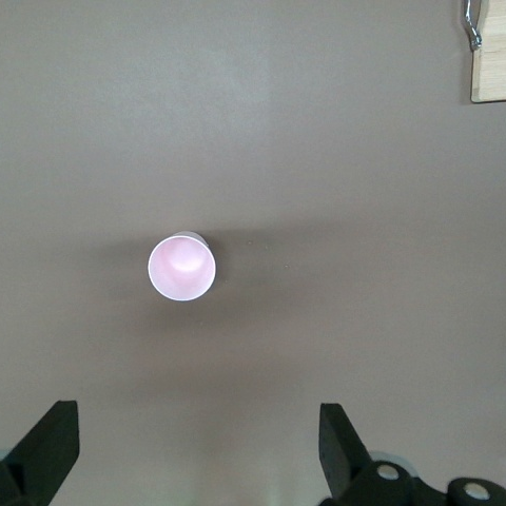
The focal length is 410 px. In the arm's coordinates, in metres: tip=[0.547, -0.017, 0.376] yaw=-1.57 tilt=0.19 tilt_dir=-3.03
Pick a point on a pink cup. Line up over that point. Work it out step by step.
Pink cup: at (182, 266)
Going straight down, the gripper lands at: (212, 224)
Offset right in the picture ≈ -0.039 m
Offset up in the picture ≈ -0.052 m
Picture right, in the arm's axes = (cos(yaw), sin(yaw)) = (cos(-1.57), sin(-1.57)) = (0.001, -1.000)
Picture up, in the arm's axes = (-sin(yaw), cos(yaw)) = (1.000, 0.001)
Move = offset right · picture right + offset up · picture up = -0.039 · (0.001, -1.000) + (-0.052) · (1.000, 0.001) = (-0.052, 0.039) m
Goal = tip + move = (0.547, -0.017) + (-0.052, 0.039) = (0.495, 0.022) m
Length of the move = √((-0.052)² + 0.039²) = 0.065 m
Lined up to begin with (within 0.02 m)? 0.065 ≥ 0.02, so no
